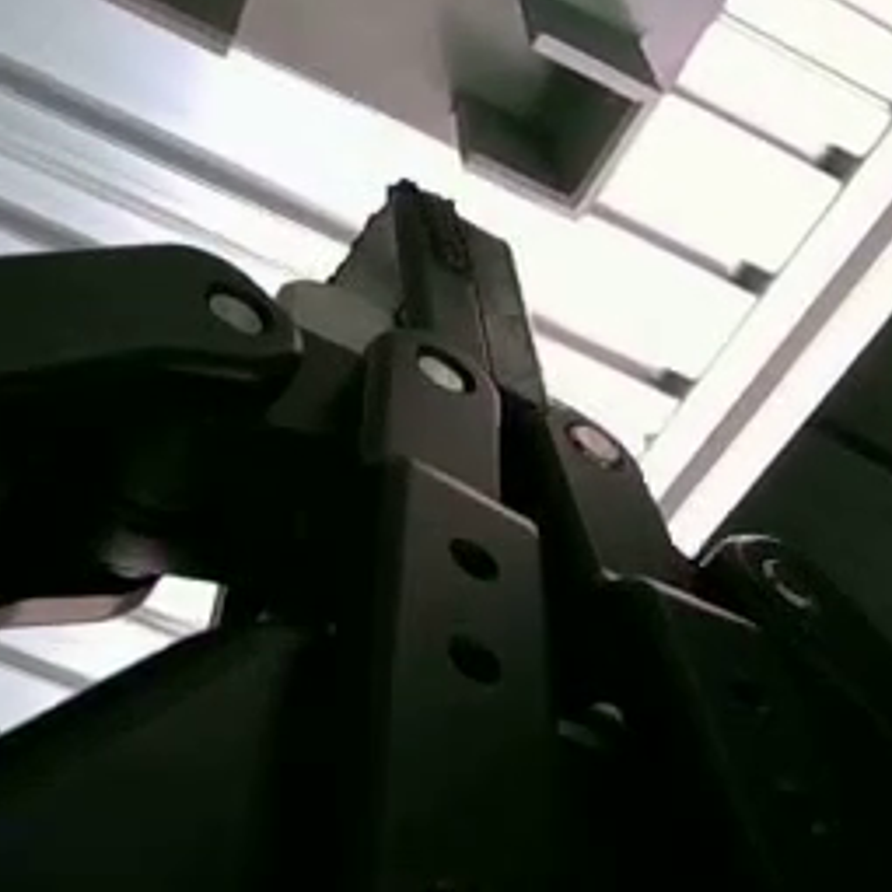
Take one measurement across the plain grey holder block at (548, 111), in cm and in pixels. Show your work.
Physical span ≈ 4.4 cm
Edges: (511, 176), (602, 19)
Span in the image = √((602 - 511)² + (176 - 19)²) = 181 px
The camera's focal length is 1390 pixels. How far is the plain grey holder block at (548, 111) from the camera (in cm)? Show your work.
Depth = focal length × physical span / span in the image = 1390 × 4.4 / 181 = 33.8 cm
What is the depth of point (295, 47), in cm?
35.2
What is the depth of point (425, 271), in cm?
14.7
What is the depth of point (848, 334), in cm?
39.7
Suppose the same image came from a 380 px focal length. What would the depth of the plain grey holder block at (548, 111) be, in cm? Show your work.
Depth = focal length × physical span / span in the image = 380 × 4.4 / 181 = 9.2 cm
